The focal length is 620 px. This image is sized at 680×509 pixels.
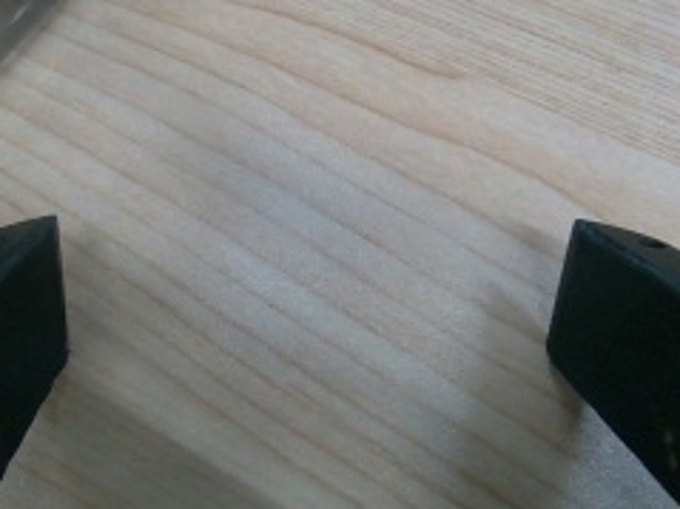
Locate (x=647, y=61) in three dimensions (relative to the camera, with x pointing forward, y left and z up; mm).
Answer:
(139, -64, 41)

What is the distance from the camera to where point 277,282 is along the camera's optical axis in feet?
0.348

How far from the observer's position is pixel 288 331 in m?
0.103

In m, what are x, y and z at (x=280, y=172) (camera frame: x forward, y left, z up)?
(0.115, 0.012, 0.016)

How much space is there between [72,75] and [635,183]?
4.41 inches

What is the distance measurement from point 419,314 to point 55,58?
8.9 cm

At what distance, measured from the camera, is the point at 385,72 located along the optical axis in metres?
0.129

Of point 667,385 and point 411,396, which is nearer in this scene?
point 667,385

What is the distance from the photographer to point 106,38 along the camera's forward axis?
4.89 inches

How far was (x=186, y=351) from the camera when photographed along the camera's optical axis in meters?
0.099

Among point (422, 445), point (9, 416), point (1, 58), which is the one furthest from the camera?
point (1, 58)

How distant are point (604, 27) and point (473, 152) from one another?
48mm

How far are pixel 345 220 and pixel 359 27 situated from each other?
0.048m

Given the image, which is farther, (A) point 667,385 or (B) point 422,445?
(B) point 422,445

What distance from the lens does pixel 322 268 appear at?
0.108 metres

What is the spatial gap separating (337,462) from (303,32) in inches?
3.42

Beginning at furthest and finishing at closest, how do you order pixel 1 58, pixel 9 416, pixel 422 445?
pixel 1 58 → pixel 422 445 → pixel 9 416

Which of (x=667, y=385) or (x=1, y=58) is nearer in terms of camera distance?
(x=667, y=385)

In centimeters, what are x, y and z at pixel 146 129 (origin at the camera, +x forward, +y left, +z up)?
(11.6, 3.8, 2.4)

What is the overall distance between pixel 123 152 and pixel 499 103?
7.5 centimetres

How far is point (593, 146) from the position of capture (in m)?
0.127

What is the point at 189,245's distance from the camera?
107 millimetres

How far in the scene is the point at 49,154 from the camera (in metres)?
0.110
